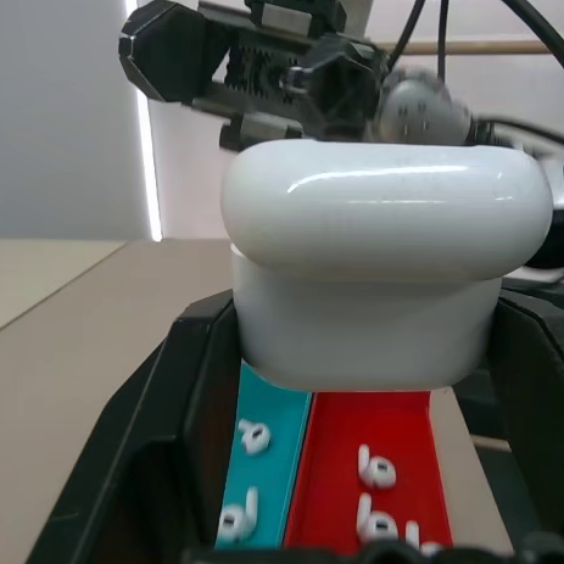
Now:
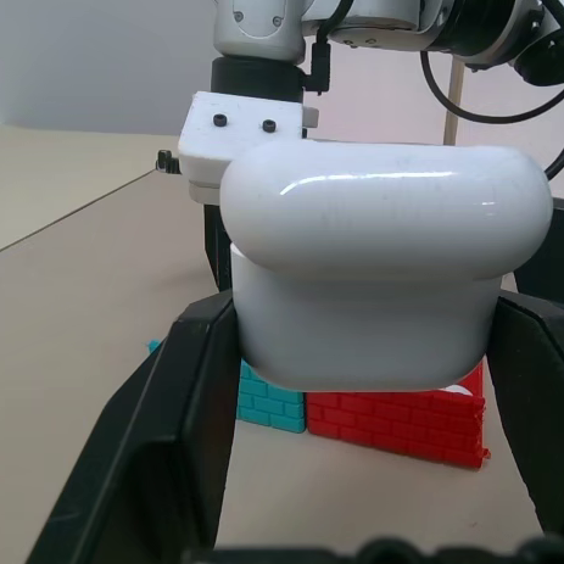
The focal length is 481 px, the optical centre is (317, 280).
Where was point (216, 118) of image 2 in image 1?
moved
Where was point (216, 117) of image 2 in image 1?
moved
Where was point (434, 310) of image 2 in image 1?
moved
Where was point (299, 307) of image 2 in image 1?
moved
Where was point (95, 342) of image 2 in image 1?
[14, 541]
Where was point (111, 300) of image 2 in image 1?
[29, 474]
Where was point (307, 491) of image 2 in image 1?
out of view
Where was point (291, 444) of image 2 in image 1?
out of view
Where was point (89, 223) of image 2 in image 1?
out of view
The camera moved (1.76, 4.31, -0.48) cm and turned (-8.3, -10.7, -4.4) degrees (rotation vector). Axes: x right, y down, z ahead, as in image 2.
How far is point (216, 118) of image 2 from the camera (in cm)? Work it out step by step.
In image 1: it moved, so can't triangulate
Depth by eye ≈ 18.7 cm
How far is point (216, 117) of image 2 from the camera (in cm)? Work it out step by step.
In image 1: it moved, so can't triangulate
Depth by eye ≈ 18.7 cm
